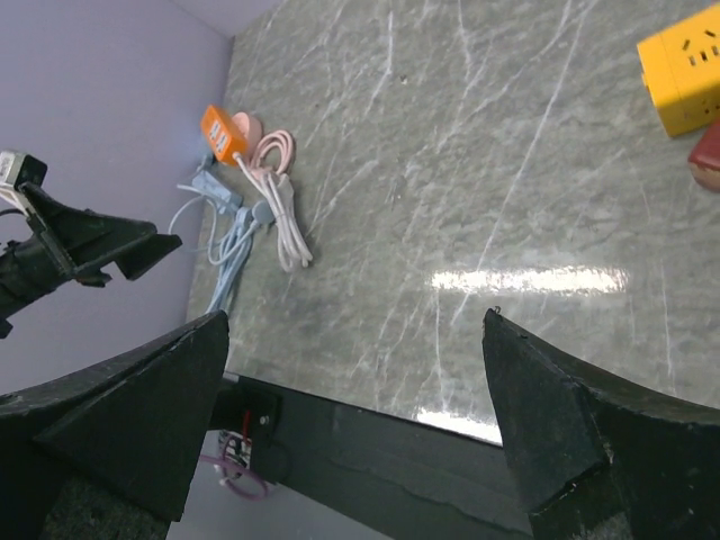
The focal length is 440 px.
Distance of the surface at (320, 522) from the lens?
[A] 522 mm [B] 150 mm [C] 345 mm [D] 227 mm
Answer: [A] 522 mm
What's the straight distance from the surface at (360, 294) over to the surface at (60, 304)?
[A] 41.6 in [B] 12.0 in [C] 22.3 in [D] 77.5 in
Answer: [C] 22.3 in
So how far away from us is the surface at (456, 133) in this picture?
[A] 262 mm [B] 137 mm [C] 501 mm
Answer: [C] 501 mm
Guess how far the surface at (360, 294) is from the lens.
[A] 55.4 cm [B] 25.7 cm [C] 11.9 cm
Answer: [A] 55.4 cm
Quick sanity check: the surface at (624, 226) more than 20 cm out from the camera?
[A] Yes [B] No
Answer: [A] Yes
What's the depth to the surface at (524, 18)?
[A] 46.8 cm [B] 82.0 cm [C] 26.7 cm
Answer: [A] 46.8 cm
